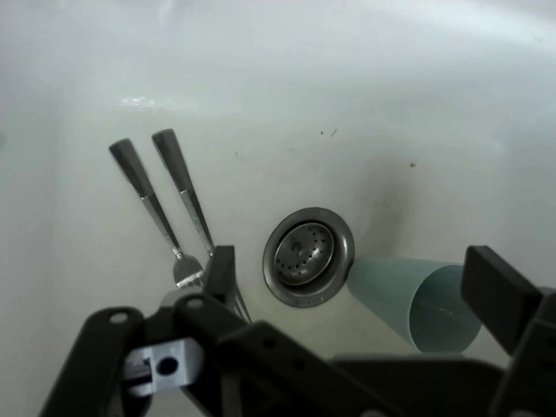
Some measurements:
hey which is further back, the point at <14, 339> or the point at <70, 383>
Answer in JSON.
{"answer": "point at <14, 339>"}
What's the distance to the point at <158, 172> from the camera position? [inches] Answer in JSON.
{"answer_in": 15.0}
Tell me if the point at <500, 165> is beyond 10 inches from the camera. Answer in JSON.
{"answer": true}
